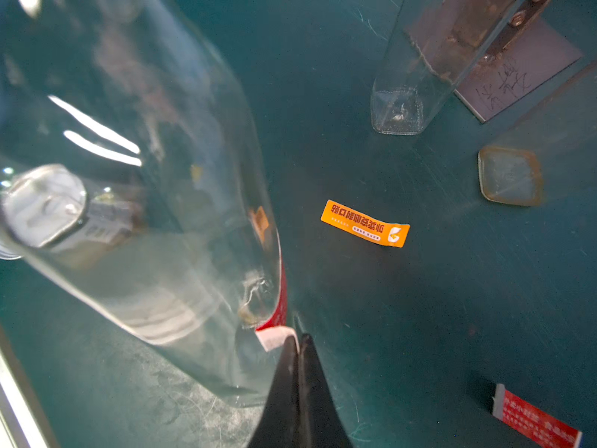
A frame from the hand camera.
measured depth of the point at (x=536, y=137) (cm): 19.4
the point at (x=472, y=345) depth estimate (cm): 21.6
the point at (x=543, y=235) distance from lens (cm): 23.7
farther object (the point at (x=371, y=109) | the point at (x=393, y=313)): point at (x=371, y=109)
